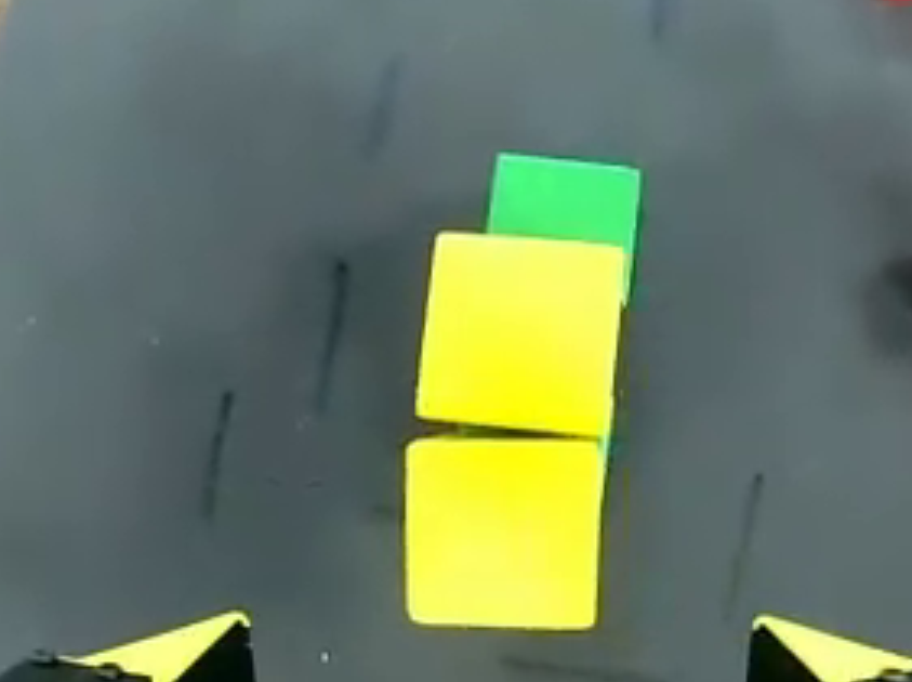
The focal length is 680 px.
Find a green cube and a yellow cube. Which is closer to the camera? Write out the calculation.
Green cube: at (543, 199), depth ≈ 13.7 cm
Yellow cube: at (520, 313), depth ≈ 10.7 cm
Compare the depths: 10.7 < 13.7
Closer to the camera: yellow cube
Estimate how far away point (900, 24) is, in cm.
18.7
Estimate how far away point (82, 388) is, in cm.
21.1
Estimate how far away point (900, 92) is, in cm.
18.6
